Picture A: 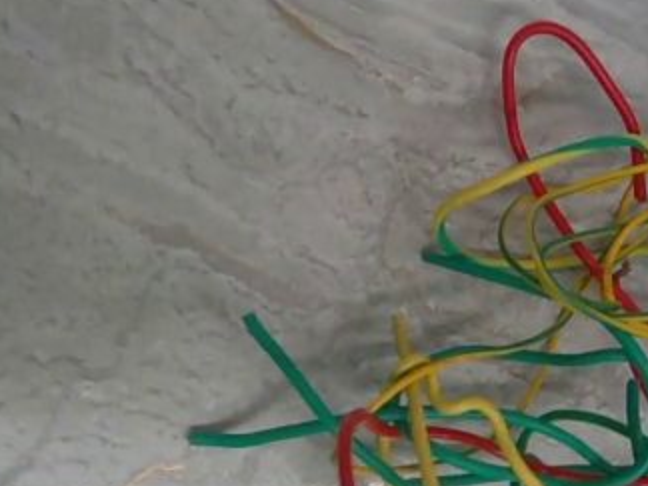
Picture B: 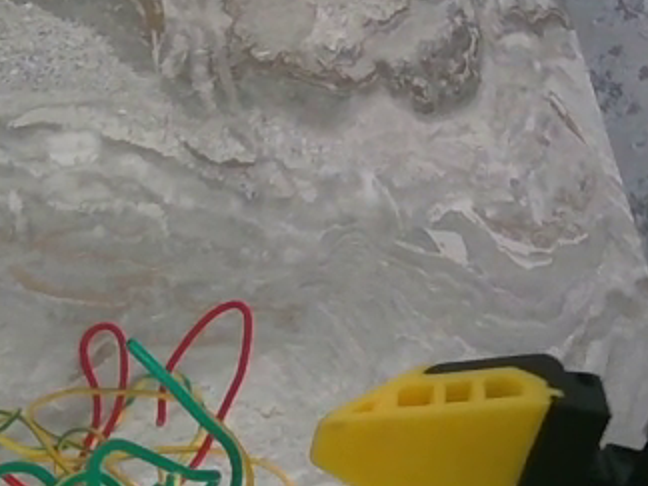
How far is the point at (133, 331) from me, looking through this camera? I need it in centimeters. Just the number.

33.8

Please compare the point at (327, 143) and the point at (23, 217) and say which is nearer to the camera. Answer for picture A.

point at (23, 217)

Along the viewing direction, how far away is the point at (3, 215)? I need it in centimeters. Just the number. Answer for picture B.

31.6

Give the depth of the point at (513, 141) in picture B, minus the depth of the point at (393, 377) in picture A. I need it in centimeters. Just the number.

35.7

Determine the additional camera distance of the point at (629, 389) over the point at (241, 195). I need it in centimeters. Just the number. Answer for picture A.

3.8

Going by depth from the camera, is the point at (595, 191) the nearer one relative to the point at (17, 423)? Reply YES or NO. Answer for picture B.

NO.

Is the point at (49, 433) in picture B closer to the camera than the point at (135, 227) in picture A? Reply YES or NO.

NO.

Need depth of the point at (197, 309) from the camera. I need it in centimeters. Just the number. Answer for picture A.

17.5

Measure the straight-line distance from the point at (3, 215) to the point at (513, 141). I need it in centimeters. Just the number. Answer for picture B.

35.3

